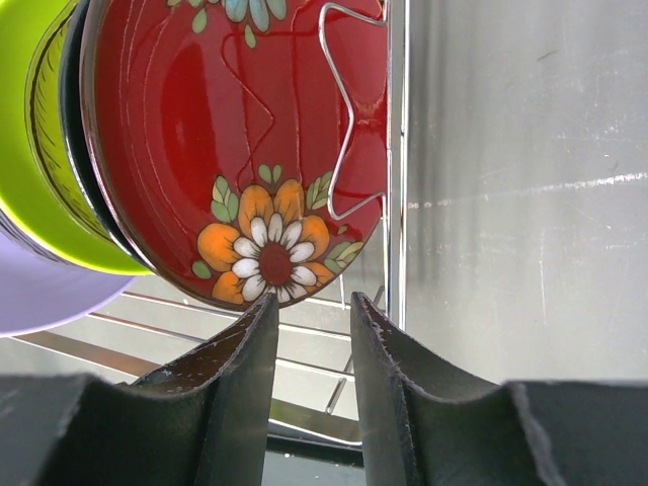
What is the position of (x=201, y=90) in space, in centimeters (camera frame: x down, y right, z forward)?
(-5.8, -4.6, 14.7)

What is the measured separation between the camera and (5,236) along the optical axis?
8.47 inches

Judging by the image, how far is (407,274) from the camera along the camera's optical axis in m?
0.26

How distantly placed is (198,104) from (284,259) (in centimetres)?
7.9

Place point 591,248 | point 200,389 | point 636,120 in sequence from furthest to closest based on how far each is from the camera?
point 591,248 > point 636,120 > point 200,389

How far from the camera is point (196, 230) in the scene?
0.16 m

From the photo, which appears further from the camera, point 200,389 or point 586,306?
point 586,306

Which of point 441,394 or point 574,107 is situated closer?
point 441,394

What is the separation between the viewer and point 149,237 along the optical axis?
142 millimetres

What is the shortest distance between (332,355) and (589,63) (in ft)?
0.80

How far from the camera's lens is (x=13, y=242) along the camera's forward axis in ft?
0.70

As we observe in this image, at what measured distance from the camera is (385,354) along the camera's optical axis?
3.46 inches

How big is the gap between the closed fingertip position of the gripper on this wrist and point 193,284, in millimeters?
50

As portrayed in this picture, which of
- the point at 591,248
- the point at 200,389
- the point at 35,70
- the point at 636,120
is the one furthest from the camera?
the point at 591,248

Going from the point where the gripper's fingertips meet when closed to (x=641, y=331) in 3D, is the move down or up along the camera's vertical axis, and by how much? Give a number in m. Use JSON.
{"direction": "down", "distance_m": 0.027}

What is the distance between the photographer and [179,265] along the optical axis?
0.503ft

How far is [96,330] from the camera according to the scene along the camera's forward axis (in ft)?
1.44

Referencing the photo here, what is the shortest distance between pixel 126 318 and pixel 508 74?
0.40 m

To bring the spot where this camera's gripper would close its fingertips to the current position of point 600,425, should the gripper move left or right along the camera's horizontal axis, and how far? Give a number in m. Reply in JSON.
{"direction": "right", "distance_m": 0.026}

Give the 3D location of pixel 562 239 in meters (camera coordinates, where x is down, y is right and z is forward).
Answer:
(-0.004, 0.131, 0.217)

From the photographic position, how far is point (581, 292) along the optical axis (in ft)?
0.73

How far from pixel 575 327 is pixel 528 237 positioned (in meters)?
0.06

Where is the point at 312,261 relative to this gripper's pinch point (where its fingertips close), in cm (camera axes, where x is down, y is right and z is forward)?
(-1.2, -0.2, 5.4)

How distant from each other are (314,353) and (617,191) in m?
0.23

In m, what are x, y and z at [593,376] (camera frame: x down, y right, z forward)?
(0.078, 0.161, 0.234)
